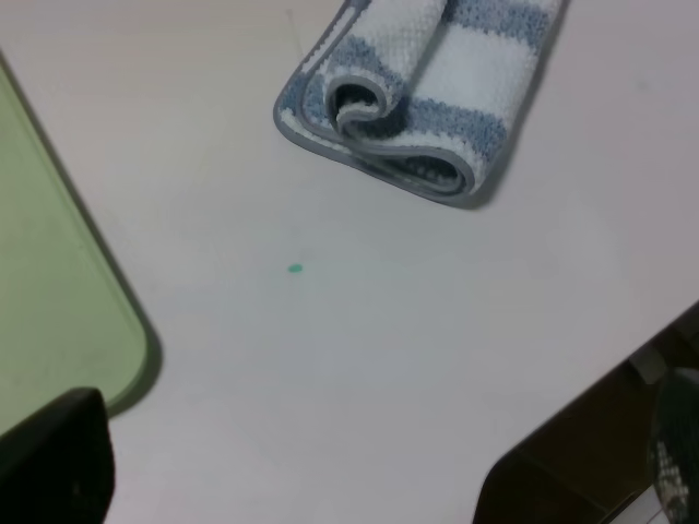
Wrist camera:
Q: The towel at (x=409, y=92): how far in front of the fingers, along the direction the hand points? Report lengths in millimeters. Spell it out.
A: Three hundred sixty-nine millimetres.
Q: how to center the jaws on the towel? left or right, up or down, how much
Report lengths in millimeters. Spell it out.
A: Thirty-six millimetres to the right, then six millimetres up.
